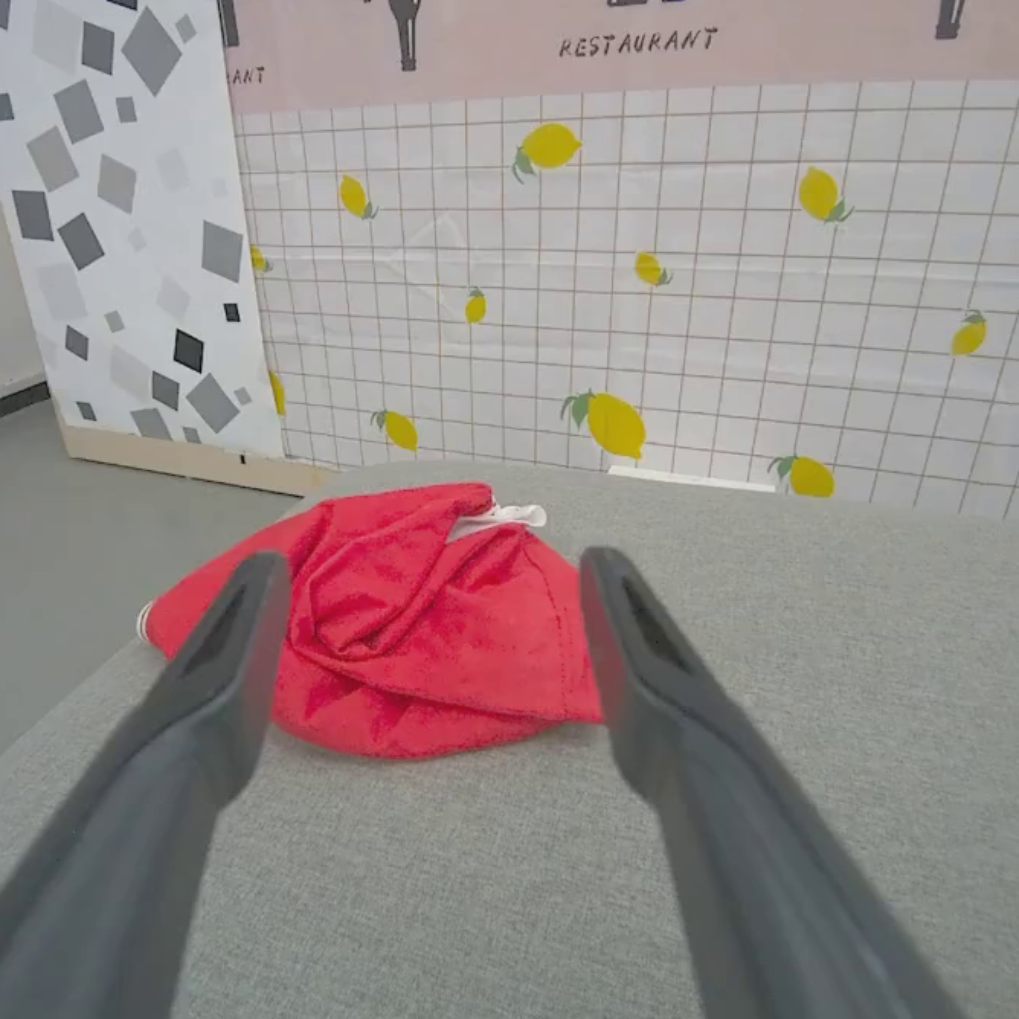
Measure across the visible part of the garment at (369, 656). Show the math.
Physical span ≈ 12.6 cm
Edges: (343, 498), (386, 759)
Apparent span = √((386 - 343)² + (759 - 498)²) = 265 px
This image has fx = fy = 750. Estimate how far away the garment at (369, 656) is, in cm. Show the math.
Distance from the camera = focal length · physical span / apparent span = 750 · 12.6 / 265 = 35.7 cm
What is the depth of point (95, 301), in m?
1.346
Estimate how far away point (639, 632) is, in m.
0.092
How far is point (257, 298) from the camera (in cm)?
119.8
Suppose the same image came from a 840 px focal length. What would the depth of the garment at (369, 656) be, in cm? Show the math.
Distance from the camera = focal length · physical span / apparent span = 840 · 12.6 / 265 = 39.9 cm
